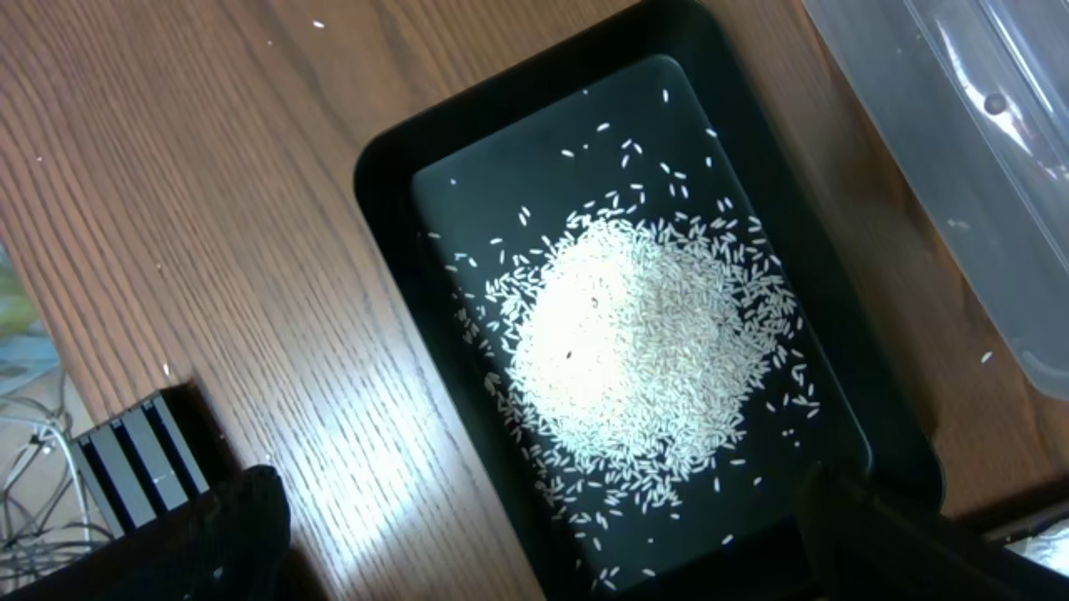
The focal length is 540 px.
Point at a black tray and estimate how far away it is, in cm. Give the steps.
Location: (465, 164)
Opposite edges: (465, 423), (827, 244)
Size in pixels = sqrt((827 - 465)^2 + (423 - 244)^2) = 404 px
Physical size: about 19.7 cm
Depth = focal length * physical size / size in pixels = 540 * 19.7 / 404 = 26.3 cm
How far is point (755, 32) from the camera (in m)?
0.282
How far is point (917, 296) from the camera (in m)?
0.277
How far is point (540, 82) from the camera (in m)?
0.272
